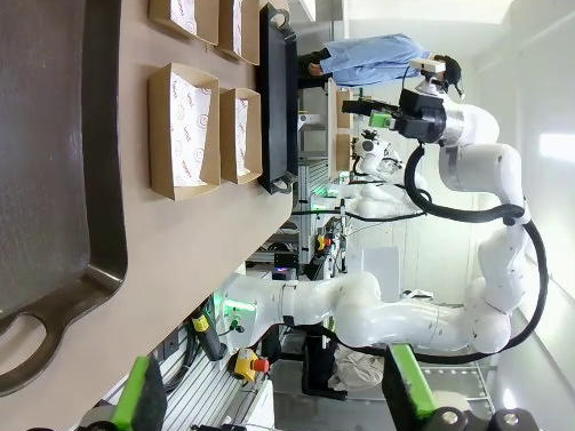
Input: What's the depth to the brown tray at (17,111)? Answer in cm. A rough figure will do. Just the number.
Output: 24
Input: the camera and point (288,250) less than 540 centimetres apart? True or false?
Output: true
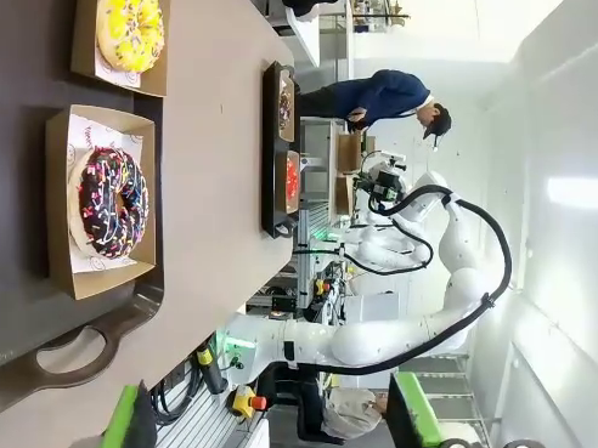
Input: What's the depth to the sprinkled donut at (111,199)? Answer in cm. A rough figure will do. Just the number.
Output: 33
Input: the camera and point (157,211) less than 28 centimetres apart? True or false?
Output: false
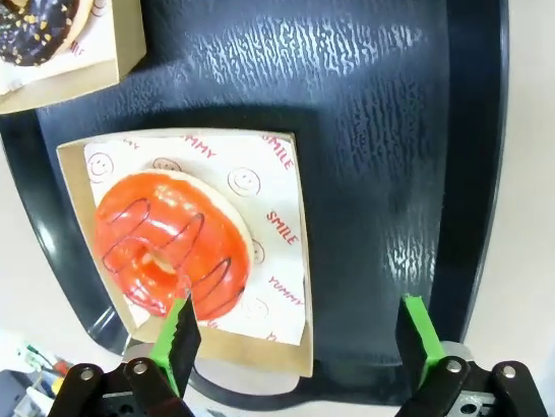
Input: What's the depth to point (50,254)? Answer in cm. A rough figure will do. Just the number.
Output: 24
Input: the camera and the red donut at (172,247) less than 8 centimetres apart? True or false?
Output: false
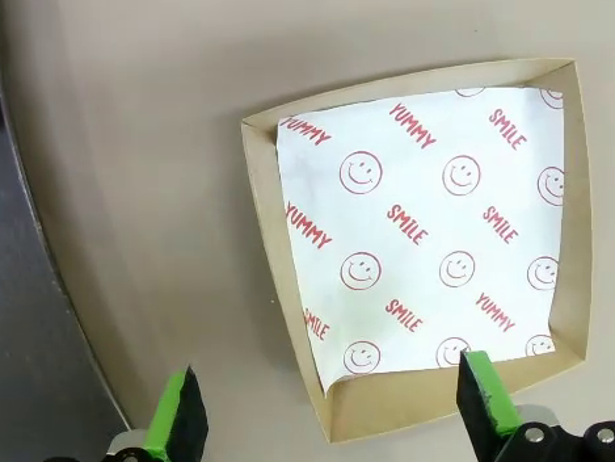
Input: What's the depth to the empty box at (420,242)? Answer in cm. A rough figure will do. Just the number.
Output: 21
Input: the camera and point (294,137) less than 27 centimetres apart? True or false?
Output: true
